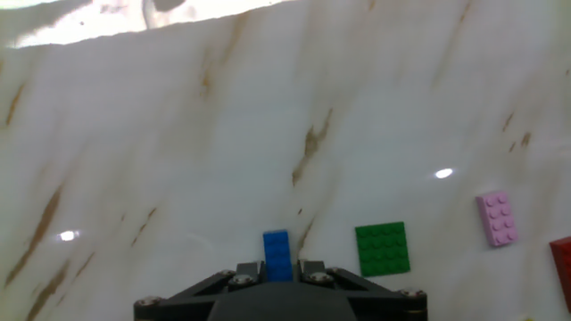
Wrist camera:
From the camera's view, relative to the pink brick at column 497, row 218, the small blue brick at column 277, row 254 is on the left.
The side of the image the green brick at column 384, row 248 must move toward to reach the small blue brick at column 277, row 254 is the left.
